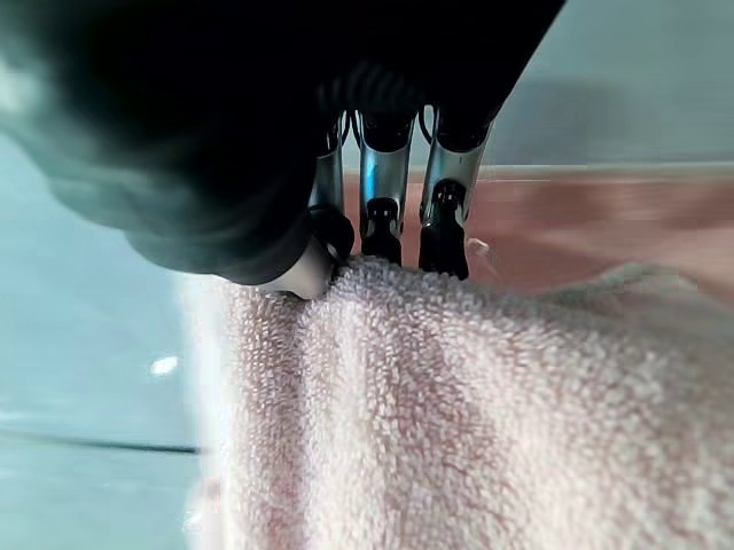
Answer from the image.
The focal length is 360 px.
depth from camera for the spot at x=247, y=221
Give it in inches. Estimated at 2.6in.
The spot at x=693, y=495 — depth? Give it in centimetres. I'd estimate 7.5cm.
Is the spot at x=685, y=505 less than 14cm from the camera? yes
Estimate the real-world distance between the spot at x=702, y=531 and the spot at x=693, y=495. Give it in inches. My estimate is 0.3in.
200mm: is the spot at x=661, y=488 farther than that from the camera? no
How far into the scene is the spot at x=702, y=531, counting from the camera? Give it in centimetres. It's 7.2cm away.
